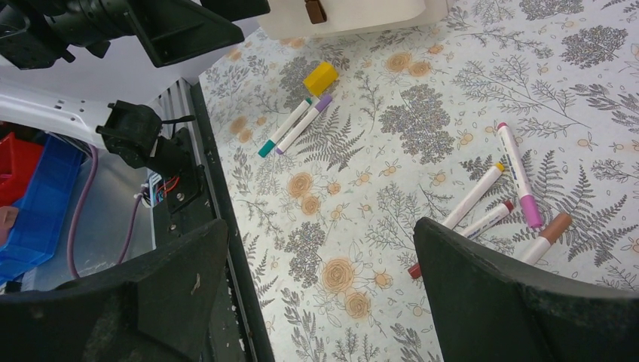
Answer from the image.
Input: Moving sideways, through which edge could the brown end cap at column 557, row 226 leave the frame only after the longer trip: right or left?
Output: left
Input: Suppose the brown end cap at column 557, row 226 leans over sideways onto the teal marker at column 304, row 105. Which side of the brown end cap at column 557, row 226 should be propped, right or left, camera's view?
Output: left
